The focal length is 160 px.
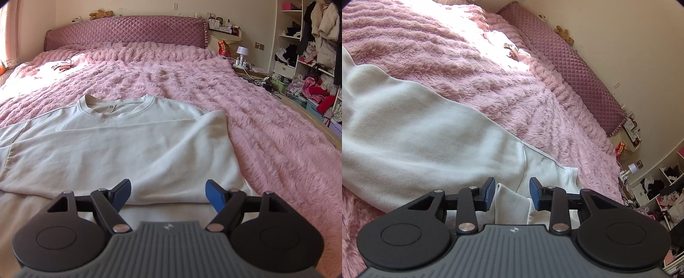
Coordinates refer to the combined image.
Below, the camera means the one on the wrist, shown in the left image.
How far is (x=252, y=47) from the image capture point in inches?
70.39

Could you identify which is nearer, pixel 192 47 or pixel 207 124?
pixel 207 124

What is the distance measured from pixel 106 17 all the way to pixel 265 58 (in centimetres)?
231.6

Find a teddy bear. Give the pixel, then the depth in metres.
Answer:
(101, 14), 1.400 metres

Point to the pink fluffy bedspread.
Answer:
(266, 137)

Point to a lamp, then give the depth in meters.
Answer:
(242, 52), 1.099 meters

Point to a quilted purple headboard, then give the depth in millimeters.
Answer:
(126, 29), 1433 millimeters

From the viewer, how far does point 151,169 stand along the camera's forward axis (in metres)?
0.201

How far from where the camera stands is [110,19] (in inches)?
53.80

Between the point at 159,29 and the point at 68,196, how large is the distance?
1.904 m

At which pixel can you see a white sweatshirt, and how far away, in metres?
(120, 145), 0.239 metres

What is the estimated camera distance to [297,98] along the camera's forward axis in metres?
1.481

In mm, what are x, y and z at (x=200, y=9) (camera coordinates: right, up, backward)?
(406, 1752, -1494)

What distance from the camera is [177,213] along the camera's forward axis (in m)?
0.154

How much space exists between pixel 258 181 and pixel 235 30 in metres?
2.119

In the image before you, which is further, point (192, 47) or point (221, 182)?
point (192, 47)

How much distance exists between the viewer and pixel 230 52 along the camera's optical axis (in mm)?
1517

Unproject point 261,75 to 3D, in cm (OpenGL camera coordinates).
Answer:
(79.9, 59.4, -112.0)

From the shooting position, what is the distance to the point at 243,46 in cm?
178.4

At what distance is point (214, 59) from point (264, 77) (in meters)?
0.469

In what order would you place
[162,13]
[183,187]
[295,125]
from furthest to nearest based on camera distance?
[162,13]
[295,125]
[183,187]

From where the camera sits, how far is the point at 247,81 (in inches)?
34.65
